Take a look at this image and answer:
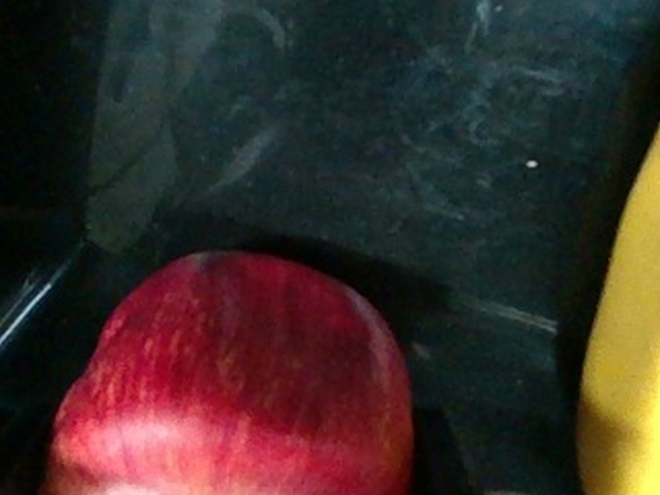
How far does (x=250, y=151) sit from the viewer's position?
6.55 inches

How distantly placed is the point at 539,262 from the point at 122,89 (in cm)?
9.4

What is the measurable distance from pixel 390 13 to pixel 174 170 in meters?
0.057

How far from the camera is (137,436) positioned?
12.5 cm

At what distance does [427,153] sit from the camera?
161mm

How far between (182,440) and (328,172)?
65mm

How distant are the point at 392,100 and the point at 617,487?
3.24 inches

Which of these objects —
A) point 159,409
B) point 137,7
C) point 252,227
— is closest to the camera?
point 159,409

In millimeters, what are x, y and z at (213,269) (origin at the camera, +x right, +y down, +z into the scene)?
(-22, 4, 150)

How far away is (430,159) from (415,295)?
0.032 metres

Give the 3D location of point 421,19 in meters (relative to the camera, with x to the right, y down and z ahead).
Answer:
(0.017, -0.043, 0.149)

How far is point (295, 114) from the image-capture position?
161 millimetres

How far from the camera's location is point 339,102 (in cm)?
15.9

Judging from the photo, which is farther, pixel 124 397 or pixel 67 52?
pixel 67 52

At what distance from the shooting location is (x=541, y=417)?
7.34 inches

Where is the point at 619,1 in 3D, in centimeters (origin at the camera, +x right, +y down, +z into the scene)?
(5.2, -4.5, 14.3)

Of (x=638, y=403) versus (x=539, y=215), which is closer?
(x=638, y=403)

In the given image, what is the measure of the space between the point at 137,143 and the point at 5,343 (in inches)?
2.66

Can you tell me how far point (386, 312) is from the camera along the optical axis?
18.0 cm

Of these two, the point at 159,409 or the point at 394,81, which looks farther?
the point at 394,81

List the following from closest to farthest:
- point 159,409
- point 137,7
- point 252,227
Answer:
1. point 159,409
2. point 137,7
3. point 252,227

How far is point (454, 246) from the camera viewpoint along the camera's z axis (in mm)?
170

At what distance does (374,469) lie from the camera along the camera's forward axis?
13.0 centimetres
